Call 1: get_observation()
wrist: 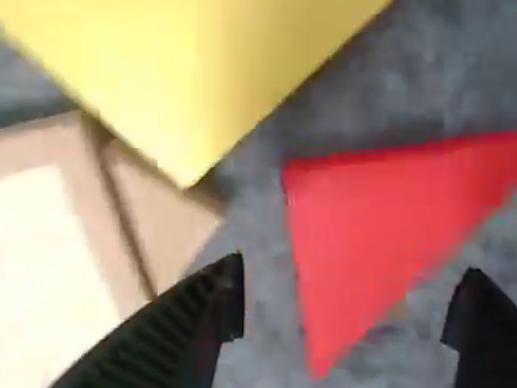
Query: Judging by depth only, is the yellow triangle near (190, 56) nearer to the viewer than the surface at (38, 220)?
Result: yes
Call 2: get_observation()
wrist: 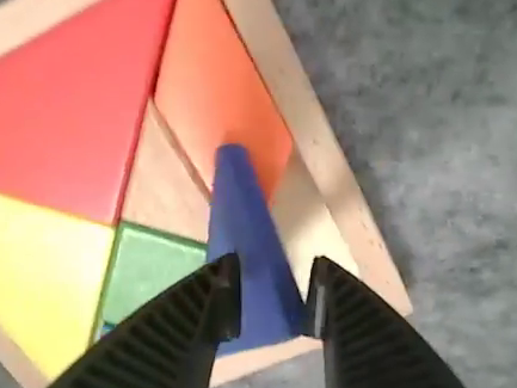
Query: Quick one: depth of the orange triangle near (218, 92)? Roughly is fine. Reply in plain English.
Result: Roughly 15 centimeters from the viewpoint.
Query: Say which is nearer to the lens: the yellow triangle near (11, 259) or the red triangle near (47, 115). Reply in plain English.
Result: The red triangle, I think.
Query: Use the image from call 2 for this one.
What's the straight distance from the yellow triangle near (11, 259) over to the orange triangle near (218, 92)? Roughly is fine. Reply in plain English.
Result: Around 9 centimeters, point to point.
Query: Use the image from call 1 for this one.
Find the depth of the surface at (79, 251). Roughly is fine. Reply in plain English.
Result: Around 15 centimeters.
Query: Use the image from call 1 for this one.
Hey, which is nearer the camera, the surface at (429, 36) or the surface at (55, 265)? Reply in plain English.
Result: The surface at (429, 36), I think.
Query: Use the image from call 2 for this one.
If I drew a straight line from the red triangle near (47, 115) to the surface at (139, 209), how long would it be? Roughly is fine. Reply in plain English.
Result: About 4 centimeters, straight-line.
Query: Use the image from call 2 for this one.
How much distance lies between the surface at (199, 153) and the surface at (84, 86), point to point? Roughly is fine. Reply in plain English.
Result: I'd say 4 centimeters.
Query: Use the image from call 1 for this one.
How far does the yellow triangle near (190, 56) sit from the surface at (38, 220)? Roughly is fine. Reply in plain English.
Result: It's about 6 centimeters.
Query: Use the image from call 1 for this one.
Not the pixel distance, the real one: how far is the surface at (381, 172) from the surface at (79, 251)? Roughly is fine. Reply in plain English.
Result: Estimated: 8 centimeters.
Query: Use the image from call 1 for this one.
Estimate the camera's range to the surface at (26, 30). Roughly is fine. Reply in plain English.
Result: It's roughly 12 centimeters from the lens.
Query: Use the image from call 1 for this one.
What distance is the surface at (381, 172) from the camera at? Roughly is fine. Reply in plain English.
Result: 14 centimeters.
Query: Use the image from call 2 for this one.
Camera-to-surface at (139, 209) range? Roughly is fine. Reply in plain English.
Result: 16 centimeters.
